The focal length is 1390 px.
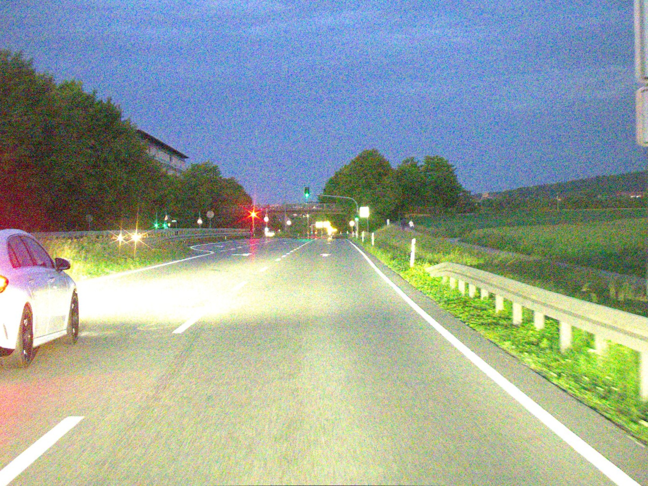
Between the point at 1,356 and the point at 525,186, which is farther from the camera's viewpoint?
the point at 525,186

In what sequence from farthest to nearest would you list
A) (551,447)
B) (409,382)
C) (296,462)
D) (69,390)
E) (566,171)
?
(566,171) > (409,382) > (69,390) > (551,447) > (296,462)

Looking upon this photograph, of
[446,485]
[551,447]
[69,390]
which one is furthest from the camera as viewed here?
[69,390]

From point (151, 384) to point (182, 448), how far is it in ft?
11.8

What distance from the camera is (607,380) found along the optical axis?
13.8 m

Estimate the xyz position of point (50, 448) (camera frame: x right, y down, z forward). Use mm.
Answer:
(-1824, 1362, 9239)

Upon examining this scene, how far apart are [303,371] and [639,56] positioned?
15.5 feet

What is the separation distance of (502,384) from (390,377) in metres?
1.18

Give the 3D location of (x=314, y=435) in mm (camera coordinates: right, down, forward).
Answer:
(-65, 1355, 9832)

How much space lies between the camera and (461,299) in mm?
27241

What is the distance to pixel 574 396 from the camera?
483 inches

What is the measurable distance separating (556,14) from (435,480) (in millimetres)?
7587

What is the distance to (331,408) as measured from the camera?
36.9 ft

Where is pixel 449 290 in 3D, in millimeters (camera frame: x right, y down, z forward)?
(2740, 1034, 30370)

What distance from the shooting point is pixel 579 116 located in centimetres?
1464

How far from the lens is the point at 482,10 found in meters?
14.6

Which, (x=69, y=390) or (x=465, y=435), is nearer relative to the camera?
(x=465, y=435)

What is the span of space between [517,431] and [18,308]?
17.1 ft

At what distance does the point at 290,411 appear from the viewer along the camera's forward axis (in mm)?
11114

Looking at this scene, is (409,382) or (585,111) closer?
(409,382)

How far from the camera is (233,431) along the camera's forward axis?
32.8 ft

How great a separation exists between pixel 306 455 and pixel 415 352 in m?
7.21

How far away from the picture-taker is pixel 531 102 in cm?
1475
